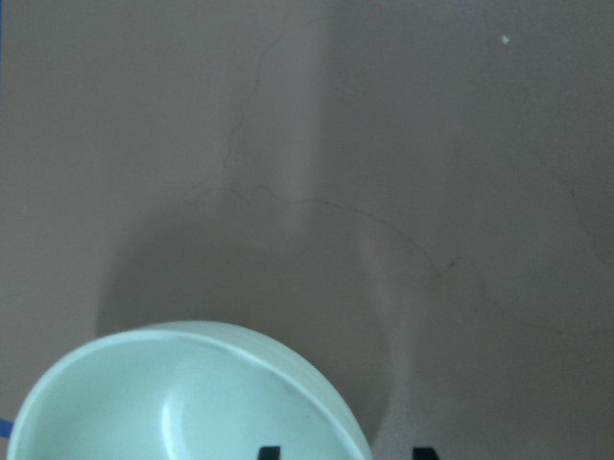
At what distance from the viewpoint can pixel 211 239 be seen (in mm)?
190

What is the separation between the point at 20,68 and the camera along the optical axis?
19.9 cm

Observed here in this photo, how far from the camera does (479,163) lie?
0.535 feet

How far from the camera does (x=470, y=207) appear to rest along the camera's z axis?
6.52 inches

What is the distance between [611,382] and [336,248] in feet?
0.372

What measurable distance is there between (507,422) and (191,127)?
0.174 meters

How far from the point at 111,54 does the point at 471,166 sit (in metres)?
0.155

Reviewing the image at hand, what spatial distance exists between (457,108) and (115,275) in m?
0.162

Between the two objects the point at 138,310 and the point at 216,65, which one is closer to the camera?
the point at 216,65

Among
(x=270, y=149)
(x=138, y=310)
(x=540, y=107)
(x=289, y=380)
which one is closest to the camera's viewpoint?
(x=289, y=380)

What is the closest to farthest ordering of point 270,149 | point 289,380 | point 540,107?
point 289,380, point 540,107, point 270,149

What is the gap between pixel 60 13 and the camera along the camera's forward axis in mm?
191

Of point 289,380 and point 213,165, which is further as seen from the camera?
point 213,165

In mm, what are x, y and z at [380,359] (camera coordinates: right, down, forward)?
(30, 54, 181)

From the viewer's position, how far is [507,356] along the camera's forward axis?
170mm

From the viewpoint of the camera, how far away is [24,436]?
0.516 feet

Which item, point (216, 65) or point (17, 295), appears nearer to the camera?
point (216, 65)

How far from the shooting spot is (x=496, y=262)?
6.54 inches

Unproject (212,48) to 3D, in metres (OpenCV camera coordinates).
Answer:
(-0.038, -0.073, 0.179)

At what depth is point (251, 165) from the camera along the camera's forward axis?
0.596ft

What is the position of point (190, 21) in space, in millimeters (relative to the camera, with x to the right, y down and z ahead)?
(-47, -84, 179)

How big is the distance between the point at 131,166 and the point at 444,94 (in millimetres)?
133

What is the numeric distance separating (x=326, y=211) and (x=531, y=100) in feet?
0.276
